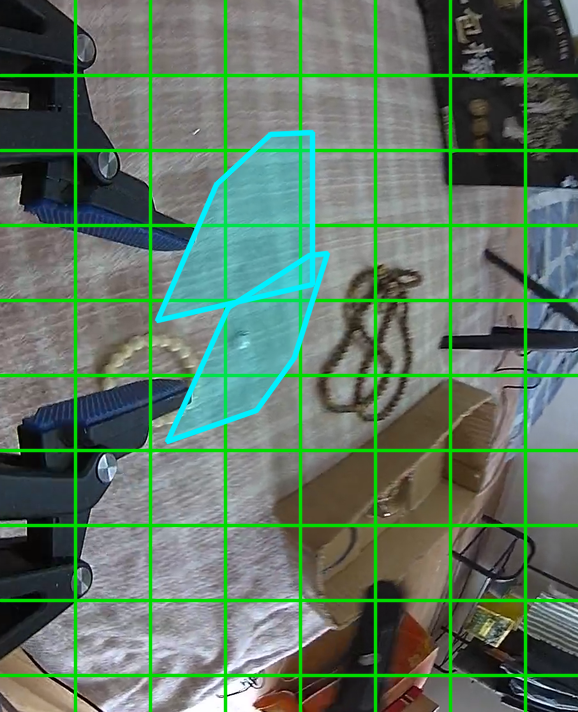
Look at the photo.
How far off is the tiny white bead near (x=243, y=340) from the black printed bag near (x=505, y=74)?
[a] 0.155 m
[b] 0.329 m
[b]
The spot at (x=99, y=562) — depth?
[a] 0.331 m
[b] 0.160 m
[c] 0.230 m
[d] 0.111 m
[c]
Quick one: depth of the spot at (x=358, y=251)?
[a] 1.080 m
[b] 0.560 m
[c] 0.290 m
[c]
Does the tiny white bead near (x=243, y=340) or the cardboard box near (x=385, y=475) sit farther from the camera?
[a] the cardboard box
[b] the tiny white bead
[a]
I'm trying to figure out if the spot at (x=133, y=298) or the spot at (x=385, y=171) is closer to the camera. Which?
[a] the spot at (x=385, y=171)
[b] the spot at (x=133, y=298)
[b]
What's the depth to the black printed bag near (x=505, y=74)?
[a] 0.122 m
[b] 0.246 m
[b]
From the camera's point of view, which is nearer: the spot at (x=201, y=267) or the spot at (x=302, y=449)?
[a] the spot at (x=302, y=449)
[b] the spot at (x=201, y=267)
[b]
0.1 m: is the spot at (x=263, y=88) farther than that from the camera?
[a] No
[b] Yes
[b]
